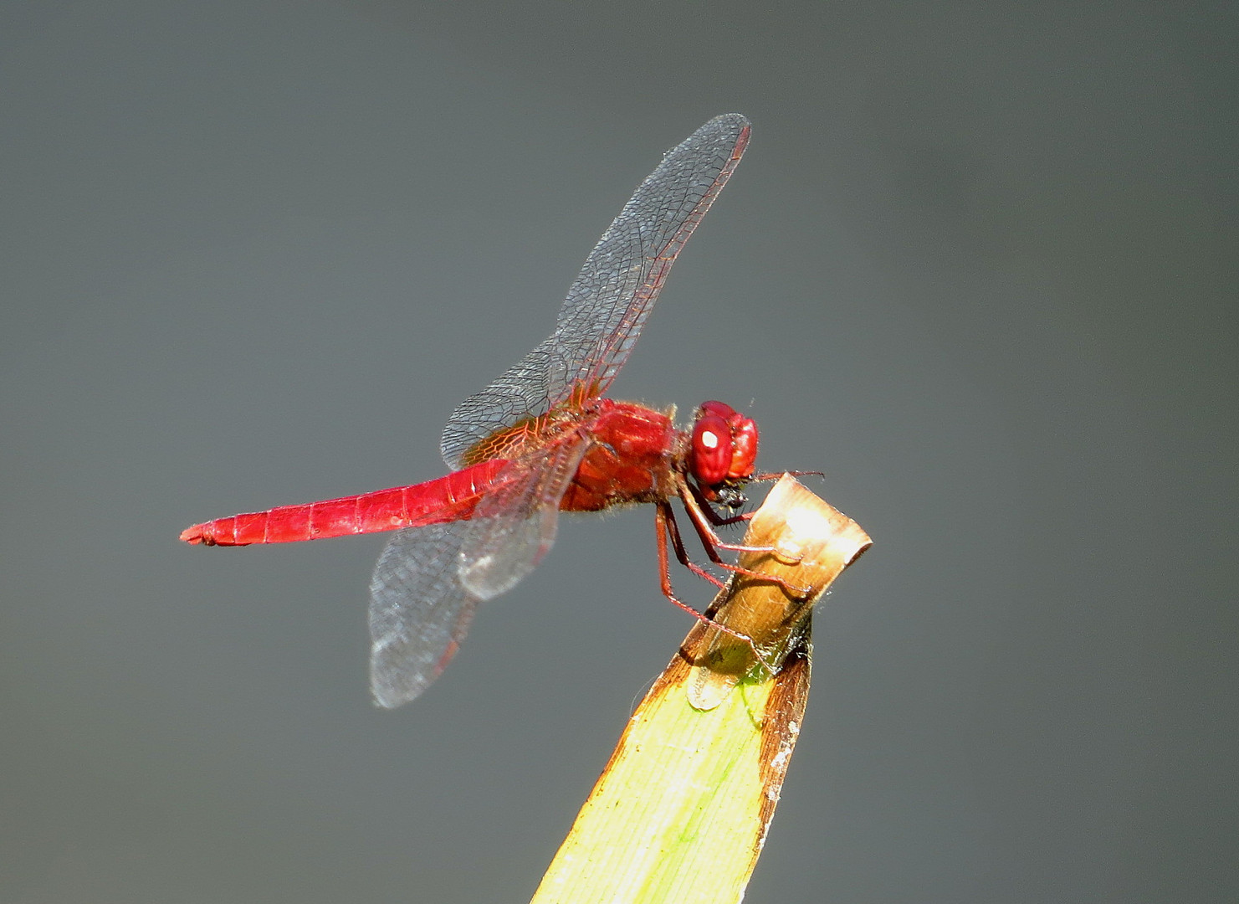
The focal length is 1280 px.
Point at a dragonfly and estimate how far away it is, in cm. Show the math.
Location: (543, 445)
Endpoints: (375, 698), (746, 123)
Apparent size = √((746 - 375)² + (698 - 123)²) = 684 px
Physical size ≈ 4.0 cm
Depth = focal length · physical size / apparent size = 1280 · 4.0 / 684 = 7.5 cm
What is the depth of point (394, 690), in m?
0.064
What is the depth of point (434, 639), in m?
0.067
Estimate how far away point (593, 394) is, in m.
0.076
